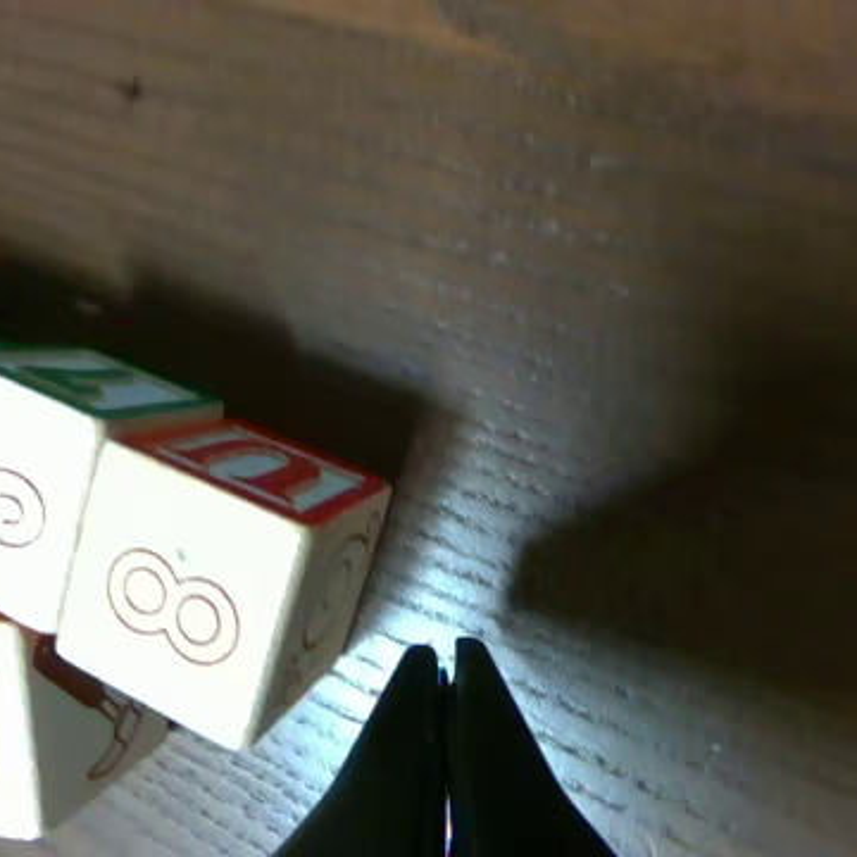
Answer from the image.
If I want the jaws centered on the block at <234, 520> vertically in the wrist view, how far up or down do I go, in centimetres? Use a full sentence. -> The up/down move of the end effector in its own frame that lines it up with the block at <234, 520> is 2.4 cm up.
The block at <234, 520>, left or right of the fingertips, and how much, in centimetres? Use a full sentence. -> Compared with the fingertips, the block at <234, 520> sits off to the side by 2.3 cm to the left.
